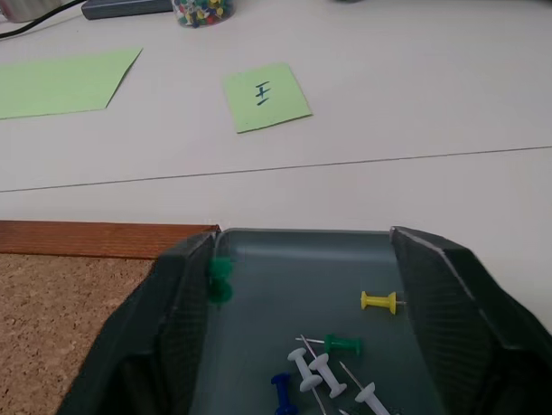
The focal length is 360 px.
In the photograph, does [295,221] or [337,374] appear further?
[295,221]

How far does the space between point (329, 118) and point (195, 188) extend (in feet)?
0.33

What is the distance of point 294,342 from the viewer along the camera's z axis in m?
0.14

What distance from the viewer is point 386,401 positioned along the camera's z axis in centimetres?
12.4

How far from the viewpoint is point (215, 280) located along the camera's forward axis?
0.10 m

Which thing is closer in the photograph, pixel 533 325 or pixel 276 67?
pixel 533 325

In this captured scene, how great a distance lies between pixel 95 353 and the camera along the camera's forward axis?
0.202ft

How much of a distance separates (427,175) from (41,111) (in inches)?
12.08

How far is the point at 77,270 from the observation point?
6.44 inches

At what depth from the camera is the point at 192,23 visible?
0.37 m

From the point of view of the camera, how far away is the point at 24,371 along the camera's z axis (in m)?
0.14

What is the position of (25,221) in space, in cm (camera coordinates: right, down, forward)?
(-13.4, 0.8, 18.7)

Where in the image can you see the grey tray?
[301,249]

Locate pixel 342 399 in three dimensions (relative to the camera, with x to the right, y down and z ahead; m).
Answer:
(0.024, 0.069, 0.128)

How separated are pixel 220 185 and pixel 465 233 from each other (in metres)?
0.13

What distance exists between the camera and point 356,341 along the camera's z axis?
0.14 metres

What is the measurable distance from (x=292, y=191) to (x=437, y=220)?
0.248 feet

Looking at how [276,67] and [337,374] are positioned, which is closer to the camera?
[337,374]
